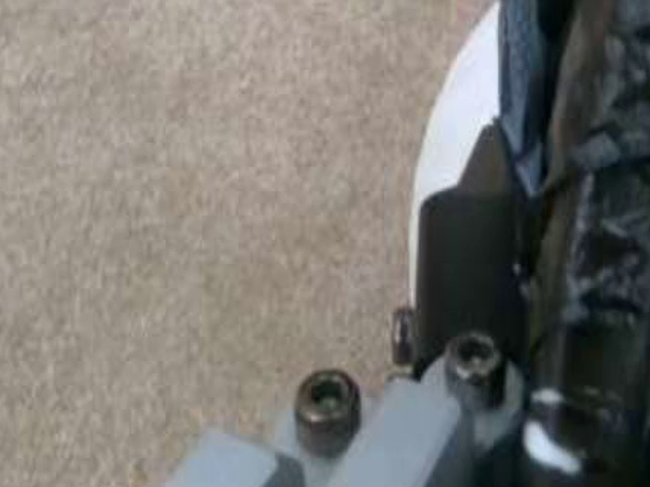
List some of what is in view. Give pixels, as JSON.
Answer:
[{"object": "black bag liner", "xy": [626, 90]}]

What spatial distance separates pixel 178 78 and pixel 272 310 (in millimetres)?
160

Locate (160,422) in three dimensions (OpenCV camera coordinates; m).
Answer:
(-0.089, 0.075, 0.445)

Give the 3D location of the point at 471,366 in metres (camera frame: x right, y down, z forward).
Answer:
(0.020, 0.012, 0.099)

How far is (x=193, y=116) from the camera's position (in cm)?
54.6

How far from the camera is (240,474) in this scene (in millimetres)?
84

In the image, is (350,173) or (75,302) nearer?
(75,302)

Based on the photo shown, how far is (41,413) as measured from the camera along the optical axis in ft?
1.45

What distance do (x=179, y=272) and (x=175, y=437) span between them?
8.3 cm

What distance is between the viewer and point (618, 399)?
0.272ft

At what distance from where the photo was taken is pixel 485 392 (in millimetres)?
96

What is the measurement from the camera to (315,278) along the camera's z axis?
1.636 feet

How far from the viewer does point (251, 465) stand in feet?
0.28

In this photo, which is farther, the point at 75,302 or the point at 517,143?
the point at 75,302

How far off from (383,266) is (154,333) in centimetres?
14.7

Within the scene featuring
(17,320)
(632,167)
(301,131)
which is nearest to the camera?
(632,167)

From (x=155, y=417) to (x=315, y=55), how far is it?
247 mm

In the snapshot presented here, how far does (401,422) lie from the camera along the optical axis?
0.287ft
